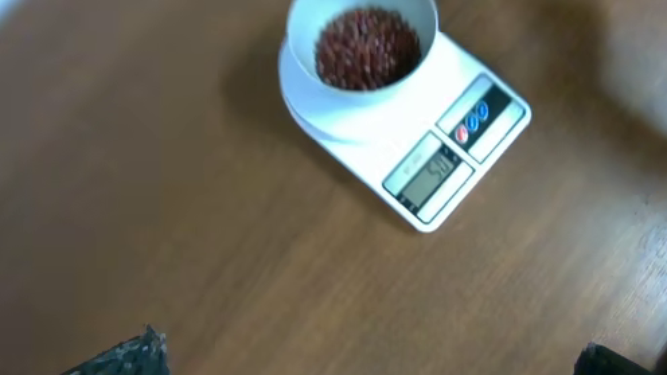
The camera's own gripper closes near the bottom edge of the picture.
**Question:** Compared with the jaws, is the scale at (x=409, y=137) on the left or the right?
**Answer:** right

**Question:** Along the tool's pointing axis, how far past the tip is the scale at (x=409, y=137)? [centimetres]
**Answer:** 30.9

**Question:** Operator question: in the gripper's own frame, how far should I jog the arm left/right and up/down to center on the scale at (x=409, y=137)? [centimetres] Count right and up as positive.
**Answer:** (2.8, -4.1)

